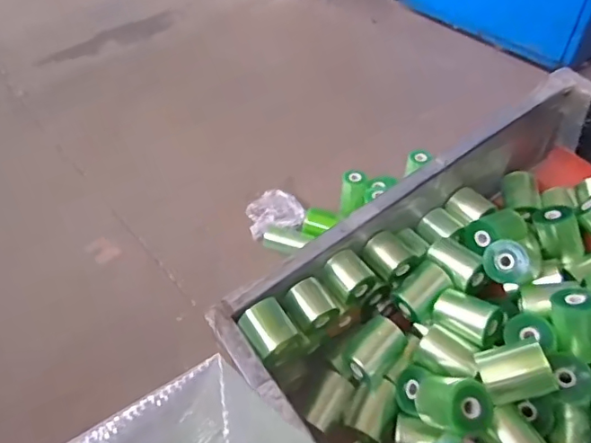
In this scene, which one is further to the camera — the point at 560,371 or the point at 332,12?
the point at 332,12

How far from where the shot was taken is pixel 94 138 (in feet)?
4.39

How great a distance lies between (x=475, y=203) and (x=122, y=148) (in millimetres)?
886

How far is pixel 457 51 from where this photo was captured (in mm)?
1557

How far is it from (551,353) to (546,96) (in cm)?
46.8

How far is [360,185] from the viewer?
103.7cm

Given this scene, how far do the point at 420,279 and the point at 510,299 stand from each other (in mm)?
166

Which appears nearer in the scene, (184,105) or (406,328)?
(406,328)

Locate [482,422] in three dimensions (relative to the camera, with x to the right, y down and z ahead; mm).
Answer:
(231, 249, 669)

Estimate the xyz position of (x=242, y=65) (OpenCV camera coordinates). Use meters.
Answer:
(-0.176, -0.510, 1.645)

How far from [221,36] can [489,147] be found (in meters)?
1.10

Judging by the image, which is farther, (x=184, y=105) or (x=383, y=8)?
(x=383, y=8)

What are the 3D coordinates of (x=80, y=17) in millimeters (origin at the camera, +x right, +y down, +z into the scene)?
(-814, -768, 1873)

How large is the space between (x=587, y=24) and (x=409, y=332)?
100.4 centimetres

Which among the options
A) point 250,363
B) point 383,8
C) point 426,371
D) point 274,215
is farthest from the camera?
point 383,8

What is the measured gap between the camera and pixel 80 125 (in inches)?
53.72

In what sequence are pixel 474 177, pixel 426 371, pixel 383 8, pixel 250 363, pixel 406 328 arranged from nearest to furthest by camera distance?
pixel 250 363 → pixel 426 371 → pixel 406 328 → pixel 474 177 → pixel 383 8

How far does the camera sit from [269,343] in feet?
2.35

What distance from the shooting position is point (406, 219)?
3.068 ft

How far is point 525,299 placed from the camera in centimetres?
81.4

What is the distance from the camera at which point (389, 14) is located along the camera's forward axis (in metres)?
1.72

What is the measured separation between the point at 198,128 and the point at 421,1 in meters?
0.85

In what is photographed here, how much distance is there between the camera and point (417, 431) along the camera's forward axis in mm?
762
